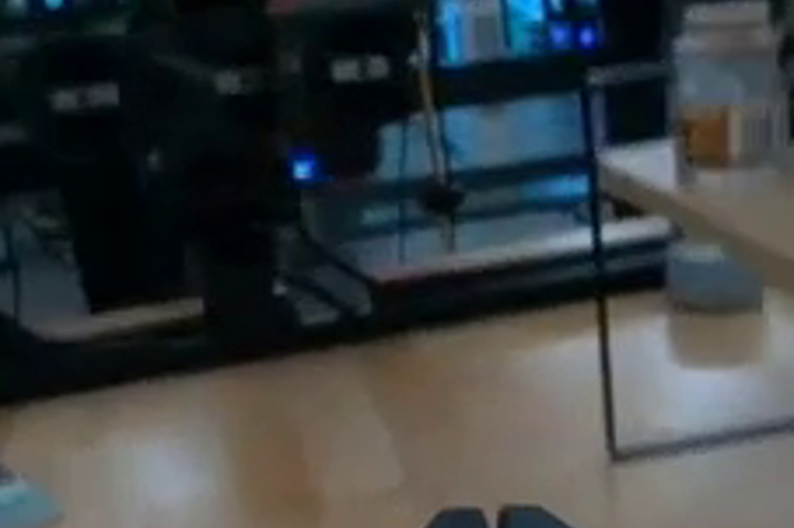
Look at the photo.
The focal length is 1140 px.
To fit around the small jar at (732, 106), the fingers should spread 1.5 inches.
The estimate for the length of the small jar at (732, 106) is 2.3 inches.
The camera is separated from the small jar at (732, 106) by 15.9 inches.
